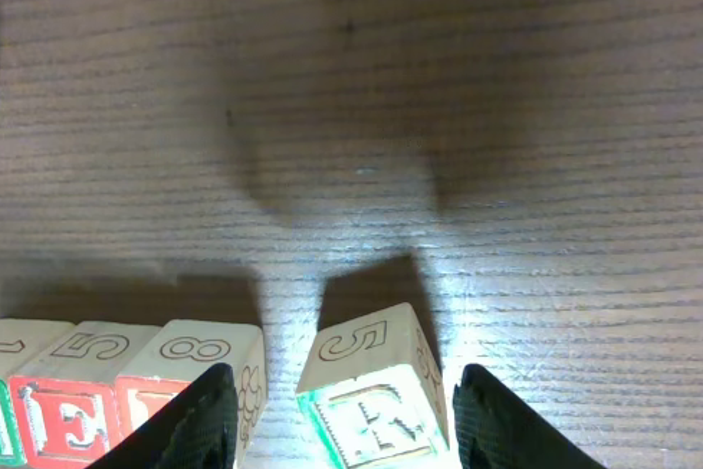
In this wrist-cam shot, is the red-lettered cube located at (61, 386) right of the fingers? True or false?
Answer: False
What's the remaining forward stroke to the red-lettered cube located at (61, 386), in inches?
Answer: 0.7 in
